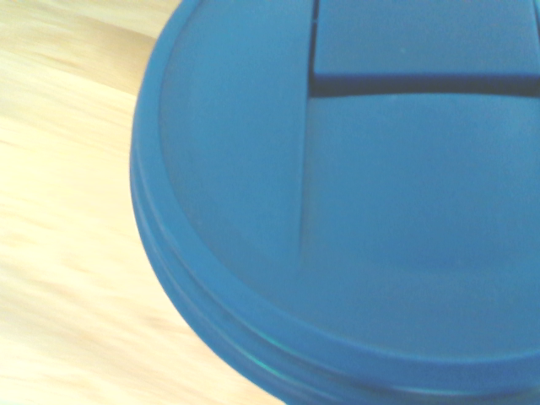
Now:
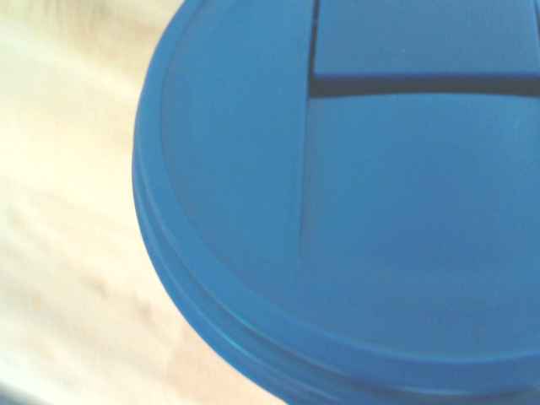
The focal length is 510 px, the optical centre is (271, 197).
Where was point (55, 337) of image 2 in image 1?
[121, 374]
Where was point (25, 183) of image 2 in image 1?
[89, 206]
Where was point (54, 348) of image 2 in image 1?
[120, 386]
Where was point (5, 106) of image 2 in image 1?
[68, 127]
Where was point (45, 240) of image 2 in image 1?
[110, 267]
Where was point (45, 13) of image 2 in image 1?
[110, 32]
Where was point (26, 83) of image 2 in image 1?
[90, 103]
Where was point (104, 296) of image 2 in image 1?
[175, 326]
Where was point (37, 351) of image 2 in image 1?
[101, 391]
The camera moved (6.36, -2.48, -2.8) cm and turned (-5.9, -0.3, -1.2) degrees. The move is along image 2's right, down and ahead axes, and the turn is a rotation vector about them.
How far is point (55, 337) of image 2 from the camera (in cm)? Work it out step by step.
In image 1: (121, 374)
Lens distortion: small
Corrected for the turn = (121, 374) rotated by (5.9, 0.3, 1.2) degrees = (125, 314)
Parallax in x = 125 - 55 = 70 px
Pixels from centre = 125 - 271 = -146 px
Depth = (focal length × move right - pixels from centre × move ahead) / parallax = (510 × 6.36 - (-146) × (-2.8)) / 70 = (3243.6 - 408.8) / 70 = 2834.8 / 70 = 40.5 cm
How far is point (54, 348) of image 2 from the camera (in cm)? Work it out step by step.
In image 1: (120, 386)
Lens distortion: small
Corrected for the turn = (120, 386) rotated by (5.9, 0.3, 1.2) degrees = (124, 325)
Parallax in x = 124 - 54 = 70 px
Pixels from centre = 124 - 271 = -147 px
Depth = (focal length × move right - pixels from centre × move ahead) / parallax = (510 × 6.36 - (-147) × (-2.8)) / 70 = (3243.6 - 411.6) / 70 = 2832 / 70 = 40.5 cm
